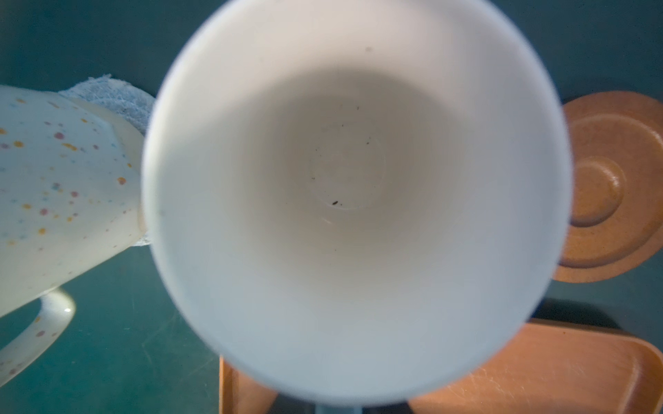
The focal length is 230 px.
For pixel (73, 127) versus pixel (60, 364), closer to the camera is pixel (73, 127).
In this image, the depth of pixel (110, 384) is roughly 196 millimeters.
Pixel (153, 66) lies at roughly 148 millimeters from the camera.
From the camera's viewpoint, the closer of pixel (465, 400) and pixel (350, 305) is pixel (350, 305).
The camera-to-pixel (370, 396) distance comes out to 44 millimeters.
